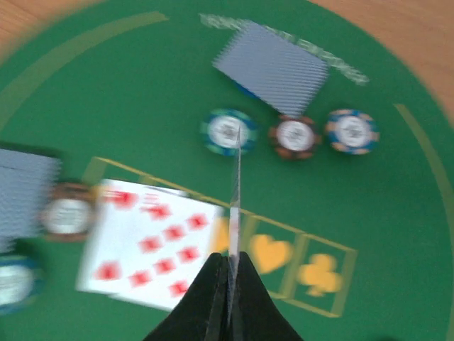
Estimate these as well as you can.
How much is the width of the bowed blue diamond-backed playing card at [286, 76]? About 9.3 cm
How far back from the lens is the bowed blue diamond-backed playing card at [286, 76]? About 25.3 cm
